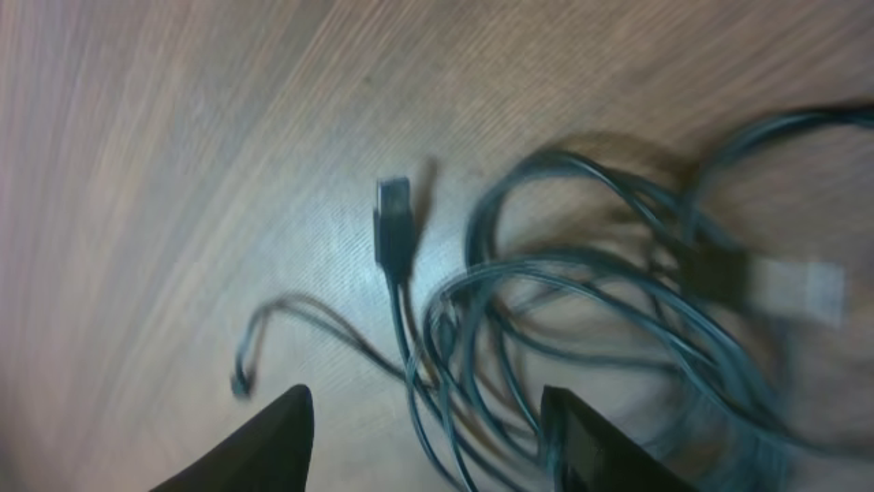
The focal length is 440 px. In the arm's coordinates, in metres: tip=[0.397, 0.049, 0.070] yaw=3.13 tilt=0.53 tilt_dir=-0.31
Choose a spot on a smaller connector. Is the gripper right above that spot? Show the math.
Smaller connector: at (392, 213)
Spot straight below the gripper: (539, 288)
Offset right in the picture ≈ -0.061 m
Offset up in the picture ≈ 0.021 m
Picture right, in the arm's axes = (cos(yaw), sin(yaw)) = (cos(3.13), sin(3.13)) = (-1.000, 0.012)
Picture up, in the arm's axes = (-sin(yaw), cos(yaw)) = (-0.012, -1.000)
Move = offset right * picture right + offset up * picture up = -0.061 * (-1.000, 0.012) + 0.021 * (-0.012, -1.000) = (0.061, -0.022) m
Goal = tip + move = (0.397, 0.049) + (0.061, -0.022) = (0.458, 0.027) m
Distance to move = sqrt(0.061^2 + (-0.022)^2) = 0.065 m
Lined up (within 0.02 m)? 0.065 >= 0.02, so no
